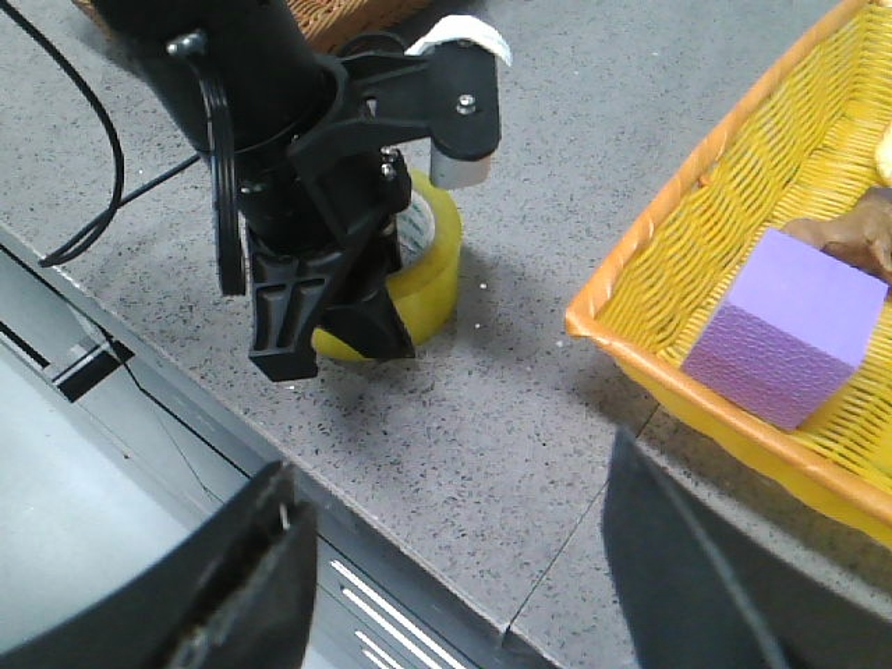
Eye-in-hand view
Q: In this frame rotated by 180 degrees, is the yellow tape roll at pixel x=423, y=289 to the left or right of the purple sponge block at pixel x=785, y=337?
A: Right
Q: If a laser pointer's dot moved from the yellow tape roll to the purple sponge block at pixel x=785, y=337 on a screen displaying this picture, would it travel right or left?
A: Right
